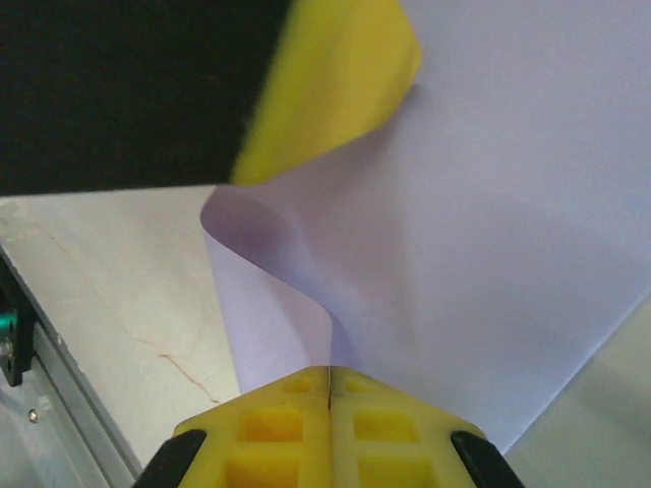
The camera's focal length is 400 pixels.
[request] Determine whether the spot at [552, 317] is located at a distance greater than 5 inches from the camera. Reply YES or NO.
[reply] NO
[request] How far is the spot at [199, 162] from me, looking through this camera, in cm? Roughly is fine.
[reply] I'd say 5 centimeters.
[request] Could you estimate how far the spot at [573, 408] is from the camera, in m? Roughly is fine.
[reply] The spot at [573, 408] sits about 0.07 meters away.
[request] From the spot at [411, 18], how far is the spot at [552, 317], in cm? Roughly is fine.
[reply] Estimated: 7 centimeters.
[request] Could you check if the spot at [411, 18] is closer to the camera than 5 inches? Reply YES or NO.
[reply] YES
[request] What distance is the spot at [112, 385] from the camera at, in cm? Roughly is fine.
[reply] Estimated at 20 centimeters.
